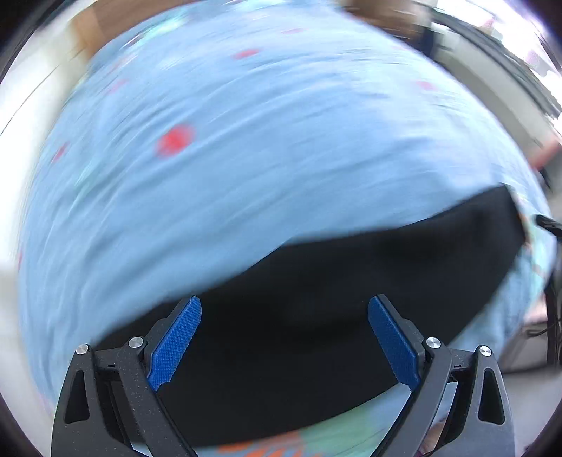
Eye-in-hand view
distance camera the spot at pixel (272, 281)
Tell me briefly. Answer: It's roughly 19.2 cm from the lens.
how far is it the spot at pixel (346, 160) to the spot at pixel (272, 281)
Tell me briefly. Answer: Estimated: 16.1 cm.
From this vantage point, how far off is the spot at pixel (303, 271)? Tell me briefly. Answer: Somewhere near 19.5 cm.
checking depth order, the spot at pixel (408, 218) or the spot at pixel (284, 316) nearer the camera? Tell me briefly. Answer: Should be the spot at pixel (284, 316).
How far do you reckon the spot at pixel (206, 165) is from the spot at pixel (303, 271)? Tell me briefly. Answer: 16.8 cm or so.
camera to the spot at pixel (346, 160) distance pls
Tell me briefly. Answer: 23.7 cm or so.
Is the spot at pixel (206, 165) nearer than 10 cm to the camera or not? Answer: no
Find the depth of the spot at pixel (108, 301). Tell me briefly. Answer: Its depth is about 18.8 cm.
